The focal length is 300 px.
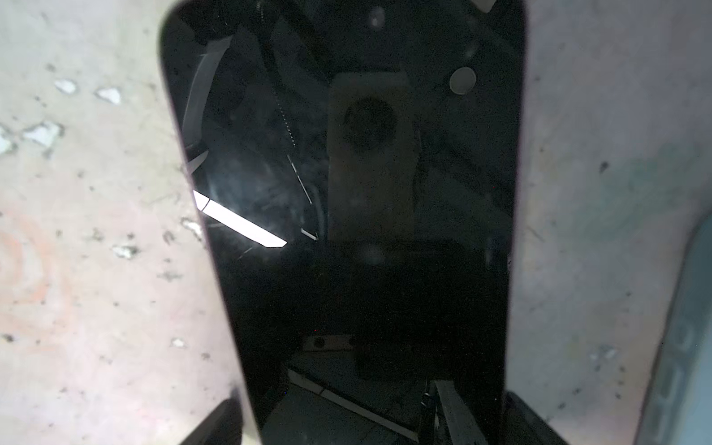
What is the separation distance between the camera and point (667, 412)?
0.298 feet

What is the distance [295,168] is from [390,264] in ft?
0.110

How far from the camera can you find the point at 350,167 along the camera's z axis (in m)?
0.075

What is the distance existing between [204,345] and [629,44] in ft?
0.417

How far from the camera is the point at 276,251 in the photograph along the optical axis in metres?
0.081

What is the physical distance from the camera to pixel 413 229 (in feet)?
0.258

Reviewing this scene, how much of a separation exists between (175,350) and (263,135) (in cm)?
6.4

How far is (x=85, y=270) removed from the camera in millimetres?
83

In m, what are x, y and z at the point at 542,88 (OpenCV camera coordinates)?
(0.043, -0.028, 0.070)

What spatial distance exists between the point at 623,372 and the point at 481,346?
0.046 m

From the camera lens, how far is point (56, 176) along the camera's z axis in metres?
0.077

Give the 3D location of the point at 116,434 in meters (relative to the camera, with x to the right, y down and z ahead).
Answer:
(-0.078, 0.065, 0.097)

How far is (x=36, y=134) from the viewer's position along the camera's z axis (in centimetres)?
7.5

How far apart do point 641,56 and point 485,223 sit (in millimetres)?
47

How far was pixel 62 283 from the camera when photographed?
8.4 centimetres

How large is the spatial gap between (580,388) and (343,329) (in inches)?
2.96

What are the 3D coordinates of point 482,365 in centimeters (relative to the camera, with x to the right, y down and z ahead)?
(3.7, 3.9, 8.6)

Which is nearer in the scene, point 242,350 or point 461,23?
point 461,23

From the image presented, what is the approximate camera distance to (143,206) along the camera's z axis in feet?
0.256

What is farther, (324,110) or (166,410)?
(166,410)

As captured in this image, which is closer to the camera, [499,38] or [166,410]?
[499,38]
